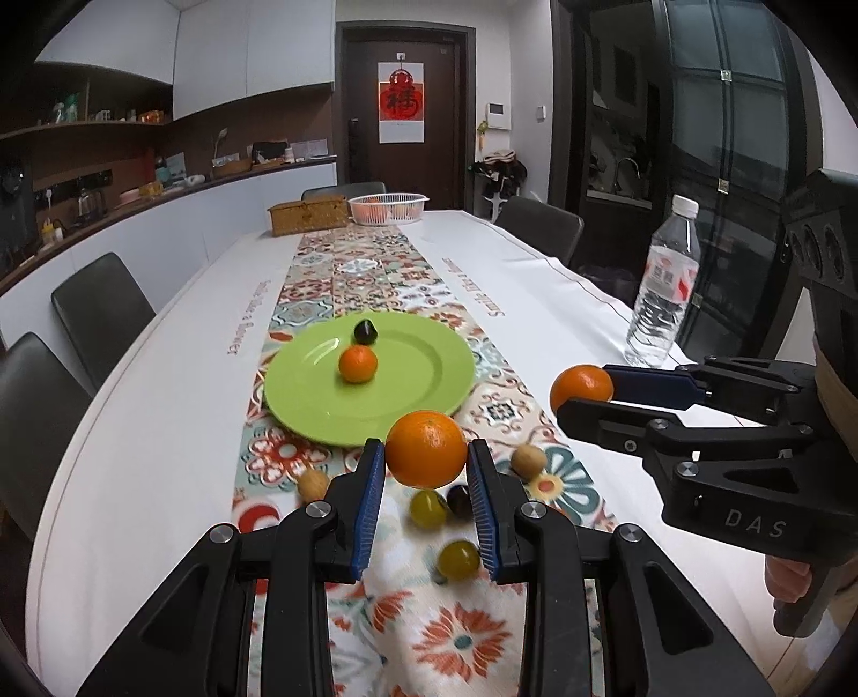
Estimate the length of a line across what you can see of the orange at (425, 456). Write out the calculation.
True span ≈ 2.9 cm
Opposite edges: (425, 410), (425, 488)
Span in the image = 488 - 410 = 78 px
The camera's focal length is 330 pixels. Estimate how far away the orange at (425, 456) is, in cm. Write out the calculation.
Distance = focal length * true span / span in the image = 330 * 2.9 / 78 = 12.3 cm
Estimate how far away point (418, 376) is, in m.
0.342
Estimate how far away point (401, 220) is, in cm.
95.3
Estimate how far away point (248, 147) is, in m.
1.564
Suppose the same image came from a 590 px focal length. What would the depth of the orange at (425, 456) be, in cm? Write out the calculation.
Distance = focal length * true span / span in the image = 590 * 2.9 / 78 = 21.9 cm
